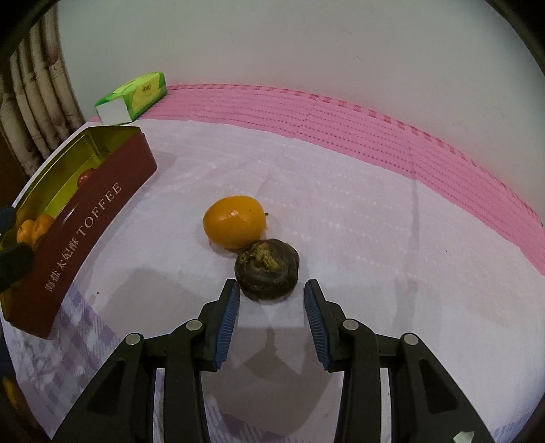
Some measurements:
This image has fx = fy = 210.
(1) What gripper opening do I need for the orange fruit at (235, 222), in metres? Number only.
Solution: 0.039
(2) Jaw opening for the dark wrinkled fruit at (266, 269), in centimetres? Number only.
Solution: 3.7
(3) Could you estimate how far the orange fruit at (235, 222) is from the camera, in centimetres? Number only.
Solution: 12.0
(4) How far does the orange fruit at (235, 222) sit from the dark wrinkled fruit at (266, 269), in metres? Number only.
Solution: 0.033
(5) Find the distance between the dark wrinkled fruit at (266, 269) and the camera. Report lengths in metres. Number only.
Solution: 0.111
